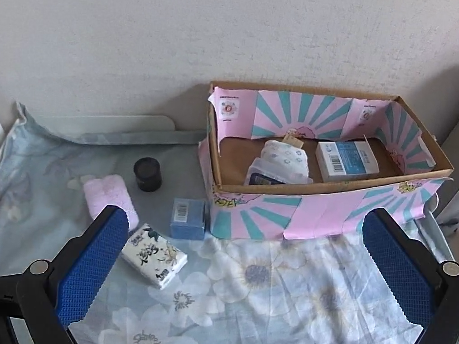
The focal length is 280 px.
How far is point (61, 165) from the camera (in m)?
0.36
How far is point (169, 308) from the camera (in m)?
0.25
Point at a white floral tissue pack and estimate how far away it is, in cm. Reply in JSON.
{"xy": [146, 250], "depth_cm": 27.8}
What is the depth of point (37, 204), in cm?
30.3
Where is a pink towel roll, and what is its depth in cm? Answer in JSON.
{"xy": [106, 191], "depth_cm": 29.5}
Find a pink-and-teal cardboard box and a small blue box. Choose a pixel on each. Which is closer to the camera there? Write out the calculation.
Pink-and-teal cardboard box: pixel (247, 115), depth ≈ 40.4 cm
Small blue box: pixel (189, 213), depth ≈ 31.1 cm
Compare the depths: 31.1 < 40.4
Closer to the camera: small blue box
